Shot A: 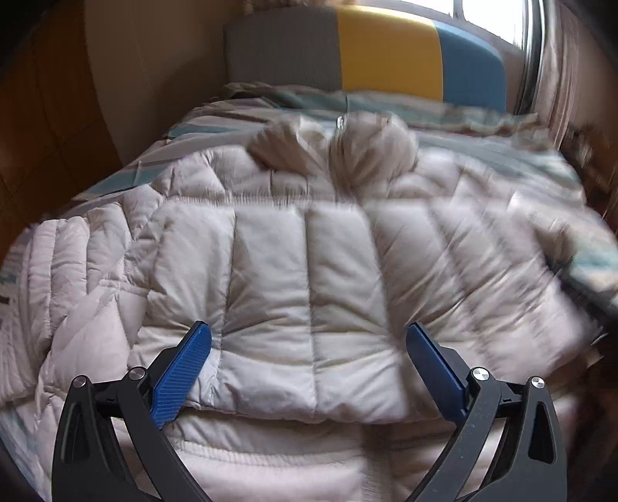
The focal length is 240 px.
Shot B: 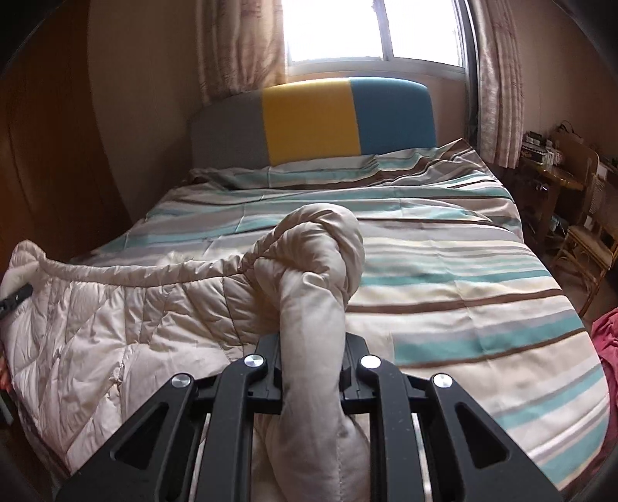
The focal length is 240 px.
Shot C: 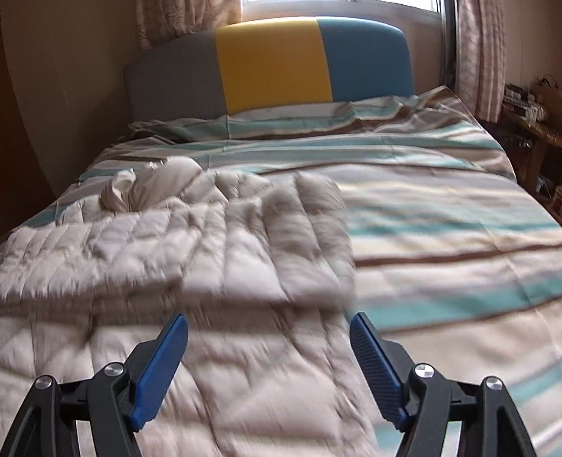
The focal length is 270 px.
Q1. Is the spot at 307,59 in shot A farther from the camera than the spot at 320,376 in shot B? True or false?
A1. true

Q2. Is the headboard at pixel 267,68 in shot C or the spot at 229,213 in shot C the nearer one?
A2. the spot at 229,213 in shot C

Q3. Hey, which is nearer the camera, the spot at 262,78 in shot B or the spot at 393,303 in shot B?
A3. the spot at 393,303 in shot B

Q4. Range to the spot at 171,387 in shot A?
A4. 6.5 centimeters

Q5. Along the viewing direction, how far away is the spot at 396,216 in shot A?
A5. 14.4 centimeters

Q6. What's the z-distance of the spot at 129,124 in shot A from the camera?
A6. 92.8 centimeters

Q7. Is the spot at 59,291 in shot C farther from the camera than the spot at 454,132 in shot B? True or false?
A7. false

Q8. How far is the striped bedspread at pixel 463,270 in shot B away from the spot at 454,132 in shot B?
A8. 122.5 centimeters

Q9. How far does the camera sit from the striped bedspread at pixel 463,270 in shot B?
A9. 32.0 centimeters

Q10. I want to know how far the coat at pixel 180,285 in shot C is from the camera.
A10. 20.2 centimeters

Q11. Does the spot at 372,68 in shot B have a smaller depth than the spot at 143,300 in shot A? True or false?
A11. false

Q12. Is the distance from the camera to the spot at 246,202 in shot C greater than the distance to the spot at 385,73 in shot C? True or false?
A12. false

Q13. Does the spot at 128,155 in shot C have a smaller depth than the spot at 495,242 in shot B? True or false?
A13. false

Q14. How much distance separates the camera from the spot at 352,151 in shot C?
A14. 58.3 centimeters

